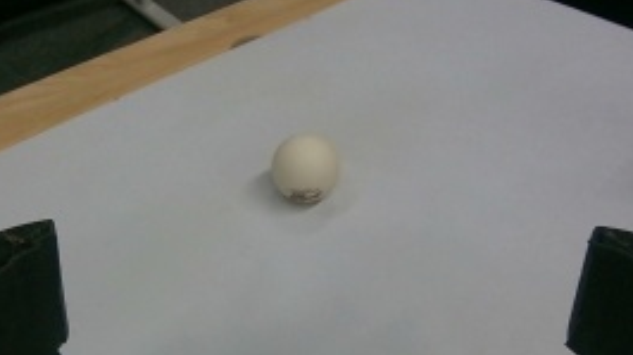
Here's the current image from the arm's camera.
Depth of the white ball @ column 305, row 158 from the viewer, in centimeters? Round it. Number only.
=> 29
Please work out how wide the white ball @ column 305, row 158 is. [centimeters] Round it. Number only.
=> 4
